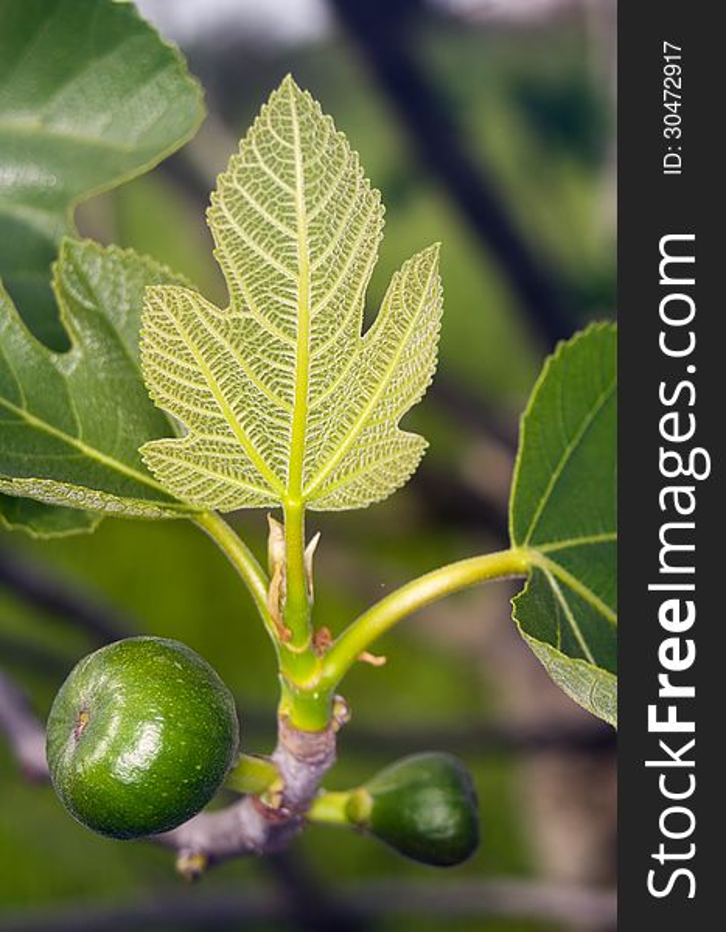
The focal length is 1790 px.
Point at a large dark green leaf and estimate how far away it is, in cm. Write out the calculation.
Position in the image: (572, 521)
Edges: (572, 340), (575, 701)
Span in the image = √((575 - 572)² + (701 - 340)²) = 361 px
Actual span ≈ 7.1 cm
Depth = focal length · actual span / span in the image = 1790 · 7.1 / 361 = 35.2 cm
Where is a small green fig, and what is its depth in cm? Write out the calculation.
Position in the image: (140, 737)
Edges: (90, 827), (188, 648)
Span in the image = √((188 - 90)² + (827 - 648)²) = 204 px
Actual span ≈ 3.4 cm
Depth = focal length · actual span / span in the image = 1790 · 3.4 / 204 = 29.8 cm
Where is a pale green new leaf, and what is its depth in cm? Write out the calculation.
Position in the image: (291, 333)
Edges: (275, 504), (310, 97)
Span in the image = √((310 - 275)² + (504 - 97)²) = 409 px
Actual span ≈ 7.1 cm
Depth = focal length · actual span / span in the image = 1790 · 7.1 / 409 = 31.1 cm
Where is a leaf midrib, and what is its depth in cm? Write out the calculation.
Position in the image: (302, 322)
Edges: (289, 86), (299, 499)
Span in the image = √((299 - 289)² + (499 - 86)²) = 413 px
Actual span ≈ 7.3 cm
Depth = focal length · actual span / span in the image = 1790 · 7.3 / 413 = 31.6 cm
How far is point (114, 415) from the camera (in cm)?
34.2
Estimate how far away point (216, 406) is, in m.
0.317
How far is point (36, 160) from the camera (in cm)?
36.2
